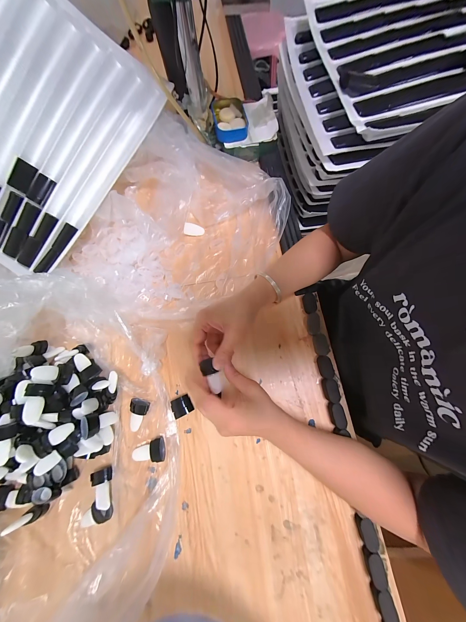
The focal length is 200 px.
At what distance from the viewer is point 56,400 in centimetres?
31.8

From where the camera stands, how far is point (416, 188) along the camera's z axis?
0.184 m

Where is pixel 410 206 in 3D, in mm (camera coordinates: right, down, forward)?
(171, -101, 193)

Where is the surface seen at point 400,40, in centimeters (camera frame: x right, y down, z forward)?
(29.5, -47.7, 35.4)

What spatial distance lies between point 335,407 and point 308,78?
1.975 ft

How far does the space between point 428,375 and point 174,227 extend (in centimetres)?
46.6

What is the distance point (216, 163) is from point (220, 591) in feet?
2.388

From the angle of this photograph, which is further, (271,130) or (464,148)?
(271,130)

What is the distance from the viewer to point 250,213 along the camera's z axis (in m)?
0.427

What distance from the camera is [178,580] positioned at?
0.292 m

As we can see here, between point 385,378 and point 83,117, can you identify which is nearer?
point 385,378

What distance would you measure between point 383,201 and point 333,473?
0.327 m

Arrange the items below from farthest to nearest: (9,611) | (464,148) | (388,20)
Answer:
(388,20) > (9,611) > (464,148)

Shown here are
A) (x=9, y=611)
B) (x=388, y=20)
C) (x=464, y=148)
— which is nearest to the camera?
(x=464, y=148)

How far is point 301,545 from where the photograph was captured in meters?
0.292

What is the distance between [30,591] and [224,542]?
25.8 cm

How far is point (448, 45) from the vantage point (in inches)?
13.45

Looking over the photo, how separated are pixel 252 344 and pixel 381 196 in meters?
0.270

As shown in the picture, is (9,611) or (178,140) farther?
(178,140)

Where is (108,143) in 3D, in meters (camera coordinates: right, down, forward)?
(-0.261, -0.350, 0.419)

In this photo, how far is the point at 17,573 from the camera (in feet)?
0.891

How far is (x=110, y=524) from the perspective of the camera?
317mm

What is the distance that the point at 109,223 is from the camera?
1.417 feet
